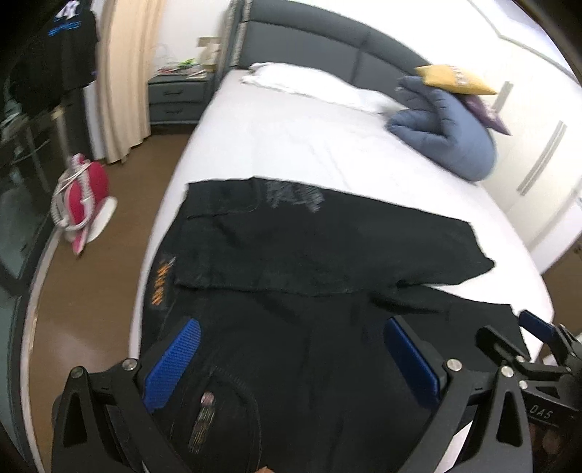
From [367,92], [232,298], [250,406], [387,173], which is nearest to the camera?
[250,406]

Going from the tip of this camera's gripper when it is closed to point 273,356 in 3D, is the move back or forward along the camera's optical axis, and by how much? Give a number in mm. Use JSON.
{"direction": "forward", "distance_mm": 70}

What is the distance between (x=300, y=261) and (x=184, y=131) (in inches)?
74.84

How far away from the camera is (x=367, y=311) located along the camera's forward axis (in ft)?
0.816

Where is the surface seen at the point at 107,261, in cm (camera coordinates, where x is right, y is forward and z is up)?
(-88.4, 81.5, -5.9)

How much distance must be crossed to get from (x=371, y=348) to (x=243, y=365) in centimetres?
14.2

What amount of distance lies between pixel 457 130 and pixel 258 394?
119.5 centimetres

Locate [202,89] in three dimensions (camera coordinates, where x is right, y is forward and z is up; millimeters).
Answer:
(-625, 1216, 1164)

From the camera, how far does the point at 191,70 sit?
3.880ft

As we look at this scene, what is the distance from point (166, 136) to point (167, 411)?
200.5 centimetres

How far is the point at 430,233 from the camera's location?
391mm

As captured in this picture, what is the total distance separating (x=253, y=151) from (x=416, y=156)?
29.18 inches

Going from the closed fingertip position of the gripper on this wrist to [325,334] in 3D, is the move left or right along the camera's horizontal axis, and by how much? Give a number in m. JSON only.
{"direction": "right", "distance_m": 0.040}

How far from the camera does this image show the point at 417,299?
0.281 meters

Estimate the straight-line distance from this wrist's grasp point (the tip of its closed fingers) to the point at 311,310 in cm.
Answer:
11.6

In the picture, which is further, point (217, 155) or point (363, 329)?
point (217, 155)

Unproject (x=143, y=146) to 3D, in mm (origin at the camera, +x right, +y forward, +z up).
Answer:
(-1188, 1388, 838)

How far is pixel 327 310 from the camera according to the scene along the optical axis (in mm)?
241

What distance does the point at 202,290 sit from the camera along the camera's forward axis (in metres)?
0.223

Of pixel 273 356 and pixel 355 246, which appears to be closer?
pixel 273 356

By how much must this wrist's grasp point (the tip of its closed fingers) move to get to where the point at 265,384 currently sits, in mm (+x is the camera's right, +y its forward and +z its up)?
(-21, 50, -92)

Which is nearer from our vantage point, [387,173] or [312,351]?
[312,351]

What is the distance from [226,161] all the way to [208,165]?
0.035m

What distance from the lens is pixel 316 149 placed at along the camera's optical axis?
0.497 m

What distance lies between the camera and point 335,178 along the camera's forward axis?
0.426 metres

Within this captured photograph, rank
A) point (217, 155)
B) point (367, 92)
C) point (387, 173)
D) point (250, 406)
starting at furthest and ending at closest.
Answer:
1. point (367, 92)
2. point (387, 173)
3. point (217, 155)
4. point (250, 406)

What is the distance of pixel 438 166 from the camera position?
2.721 feet
